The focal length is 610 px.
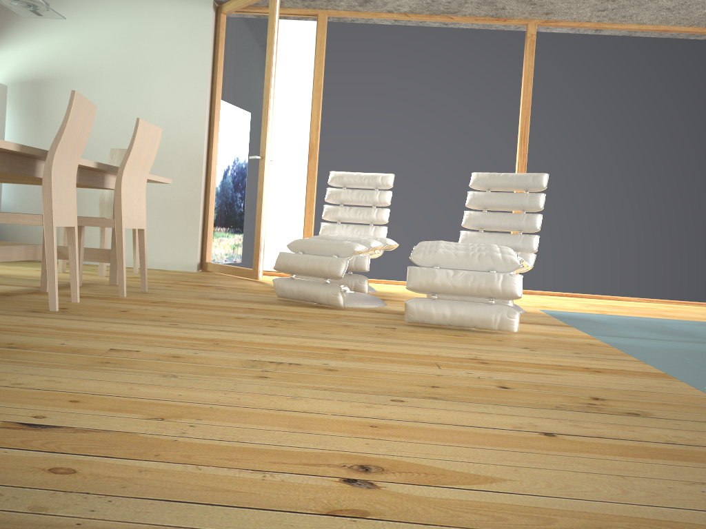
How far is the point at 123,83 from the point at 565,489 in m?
5.39

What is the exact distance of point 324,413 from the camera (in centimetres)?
152

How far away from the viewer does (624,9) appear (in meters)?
5.08

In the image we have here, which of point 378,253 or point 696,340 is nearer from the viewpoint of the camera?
point 696,340

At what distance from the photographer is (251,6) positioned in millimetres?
5172

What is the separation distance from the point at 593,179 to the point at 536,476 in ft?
15.6

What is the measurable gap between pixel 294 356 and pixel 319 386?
41 centimetres

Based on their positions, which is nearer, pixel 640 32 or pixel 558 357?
pixel 558 357

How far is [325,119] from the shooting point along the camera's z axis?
18.3 ft

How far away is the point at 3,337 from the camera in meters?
2.17

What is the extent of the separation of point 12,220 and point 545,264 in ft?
14.0

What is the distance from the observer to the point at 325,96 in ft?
18.3

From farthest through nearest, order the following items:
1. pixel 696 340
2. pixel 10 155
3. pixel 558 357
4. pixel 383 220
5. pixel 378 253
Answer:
1. pixel 383 220
2. pixel 378 253
3. pixel 696 340
4. pixel 10 155
5. pixel 558 357

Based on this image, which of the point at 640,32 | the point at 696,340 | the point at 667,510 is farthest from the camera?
the point at 640,32

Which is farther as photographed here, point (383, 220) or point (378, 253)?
point (383, 220)

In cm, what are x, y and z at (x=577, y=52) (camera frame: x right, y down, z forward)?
(200, -173, 545)

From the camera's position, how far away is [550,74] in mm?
5464

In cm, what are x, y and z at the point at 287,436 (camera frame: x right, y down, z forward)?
(-14, 42, 133)

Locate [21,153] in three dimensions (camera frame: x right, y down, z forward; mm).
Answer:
(-1575, -438, 2899)

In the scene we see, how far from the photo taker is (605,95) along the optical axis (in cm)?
544

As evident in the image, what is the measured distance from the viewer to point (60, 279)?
13.5 ft

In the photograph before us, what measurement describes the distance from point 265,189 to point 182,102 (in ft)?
4.23

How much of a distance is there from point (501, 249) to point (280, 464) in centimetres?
235
